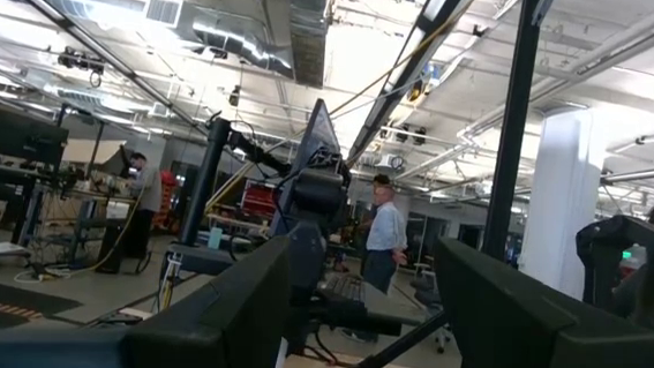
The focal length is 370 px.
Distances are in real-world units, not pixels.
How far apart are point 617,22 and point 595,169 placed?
108.6 centimetres

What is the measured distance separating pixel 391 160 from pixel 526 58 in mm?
4069

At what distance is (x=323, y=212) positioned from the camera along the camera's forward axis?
0.471m

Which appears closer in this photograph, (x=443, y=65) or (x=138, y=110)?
(x=443, y=65)

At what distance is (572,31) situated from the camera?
96.49 inches

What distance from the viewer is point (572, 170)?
2.802 meters

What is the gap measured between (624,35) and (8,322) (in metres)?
3.852

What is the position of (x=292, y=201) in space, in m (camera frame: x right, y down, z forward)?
(-0.042, 0.021, 0.458)

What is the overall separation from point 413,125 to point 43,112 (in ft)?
14.796

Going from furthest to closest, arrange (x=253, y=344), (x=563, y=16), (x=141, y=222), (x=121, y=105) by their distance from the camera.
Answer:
(x=121, y=105) → (x=141, y=222) → (x=563, y=16) → (x=253, y=344)

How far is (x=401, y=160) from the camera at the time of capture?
15.474 ft

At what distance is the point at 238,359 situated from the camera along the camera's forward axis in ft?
0.203

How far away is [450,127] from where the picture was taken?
14.265 ft

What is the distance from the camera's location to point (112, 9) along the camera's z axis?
3.006 meters

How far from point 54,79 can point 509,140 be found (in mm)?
5485

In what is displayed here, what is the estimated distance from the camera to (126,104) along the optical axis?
4663 millimetres

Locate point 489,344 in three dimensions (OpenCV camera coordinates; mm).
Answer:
(33, 32, 74)

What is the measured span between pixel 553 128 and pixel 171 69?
13.336 ft

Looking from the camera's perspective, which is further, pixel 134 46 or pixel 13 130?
pixel 134 46

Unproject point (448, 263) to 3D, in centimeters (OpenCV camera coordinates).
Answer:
(3.0, 2.0, 9.3)

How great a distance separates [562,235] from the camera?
8.945 feet

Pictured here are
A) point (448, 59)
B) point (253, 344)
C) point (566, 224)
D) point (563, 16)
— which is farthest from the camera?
point (448, 59)

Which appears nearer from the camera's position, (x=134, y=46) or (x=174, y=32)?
(x=174, y=32)
